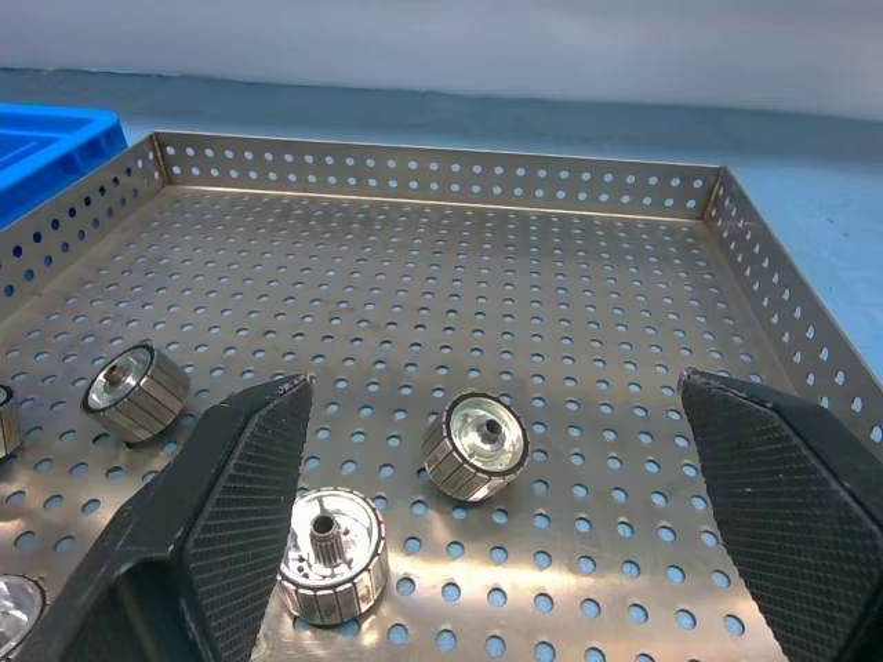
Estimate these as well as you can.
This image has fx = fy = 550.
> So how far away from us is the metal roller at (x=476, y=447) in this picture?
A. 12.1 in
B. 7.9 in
B. 7.9 in
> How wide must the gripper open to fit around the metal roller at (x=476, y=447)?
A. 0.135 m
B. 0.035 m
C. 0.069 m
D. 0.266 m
B. 0.035 m
